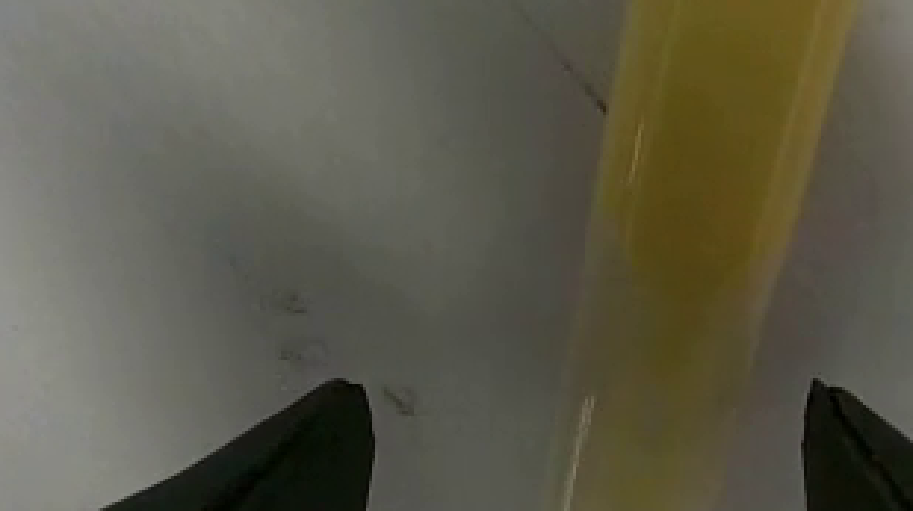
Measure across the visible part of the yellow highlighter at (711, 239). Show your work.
True span ≈ 2.3 cm
Opposite edges: (594, 209), (780, 257)
Apparent span = sqrt((780 - 594)^2 + (257 - 209)^2) = 192 px
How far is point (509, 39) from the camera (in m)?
0.14
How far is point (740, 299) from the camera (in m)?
0.14
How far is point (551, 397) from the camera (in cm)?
16.2
